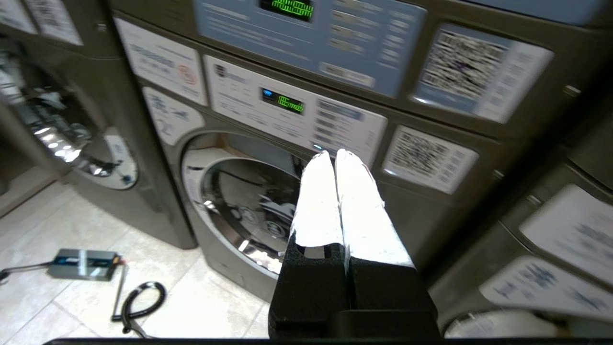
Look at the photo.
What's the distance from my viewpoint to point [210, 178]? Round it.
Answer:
74 centimeters
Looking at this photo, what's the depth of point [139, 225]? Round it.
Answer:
128 centimeters
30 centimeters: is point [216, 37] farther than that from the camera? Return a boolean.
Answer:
True
